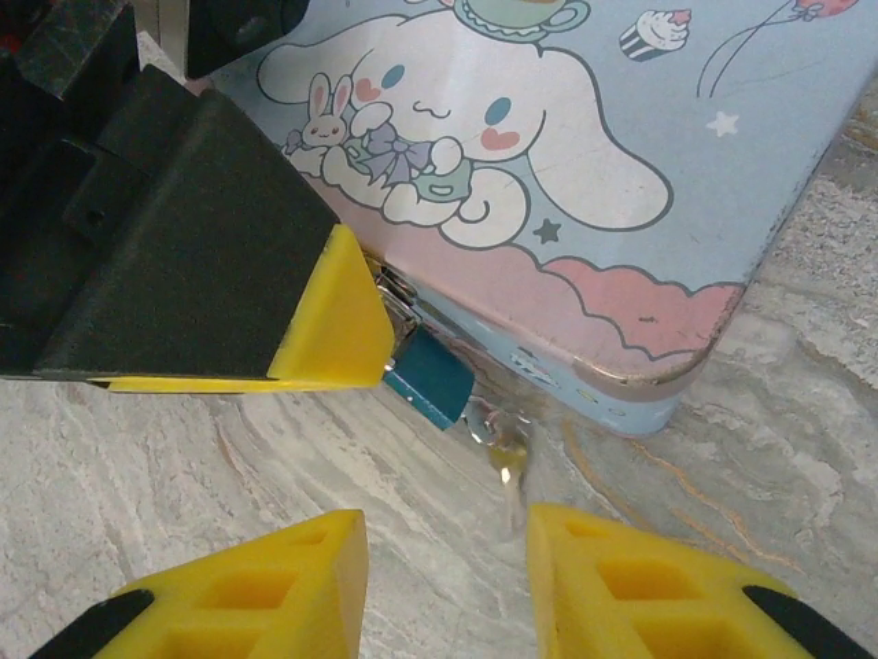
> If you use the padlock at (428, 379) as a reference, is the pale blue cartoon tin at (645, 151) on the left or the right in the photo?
right
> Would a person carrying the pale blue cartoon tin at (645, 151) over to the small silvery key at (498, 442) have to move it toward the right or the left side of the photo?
left
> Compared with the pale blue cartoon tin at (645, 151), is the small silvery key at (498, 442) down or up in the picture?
down
